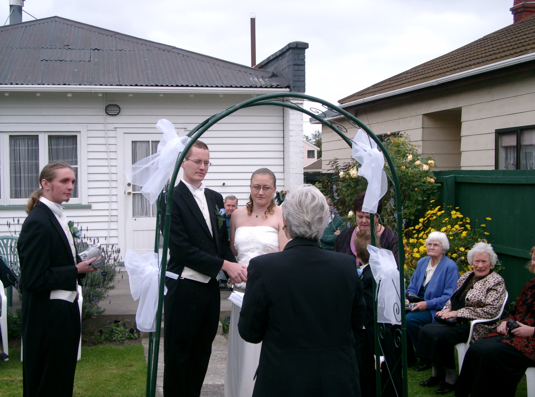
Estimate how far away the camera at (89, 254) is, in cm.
425.0
